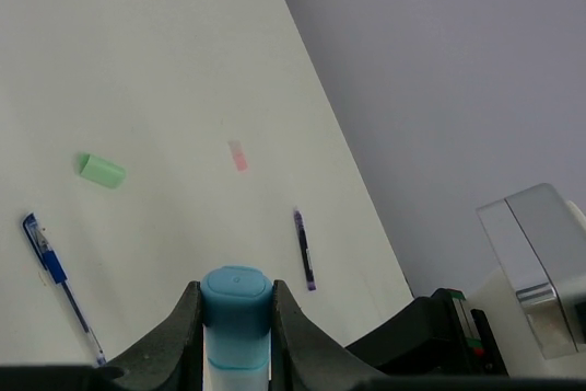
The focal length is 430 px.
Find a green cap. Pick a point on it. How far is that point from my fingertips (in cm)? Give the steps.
Where the fingertips would meet: pixel (237, 291), depth ≈ 14.9 cm
Green cap: pixel (101, 170), depth ≈ 41.7 cm
Ahead = object depth - fingertip depth = 41.7 - 14.9 = 26.8 cm
Right of the fingertips ≈ -13.6 cm
Down from the fingertips ≈ -8.4 cm
Distance = √(ahead² + right² + down²) = √(26.8² + (-13.6)² + (-8.4)²) = 31.2 cm
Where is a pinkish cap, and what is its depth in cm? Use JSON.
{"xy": [237, 156], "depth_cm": 57.7}
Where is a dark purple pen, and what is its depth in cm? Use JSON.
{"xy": [304, 250], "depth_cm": 60.4}
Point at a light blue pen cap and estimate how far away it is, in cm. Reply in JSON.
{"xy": [236, 299], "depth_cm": 13.5}
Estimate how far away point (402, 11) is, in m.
0.718
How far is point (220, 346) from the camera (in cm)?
14.8
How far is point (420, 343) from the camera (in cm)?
16.3
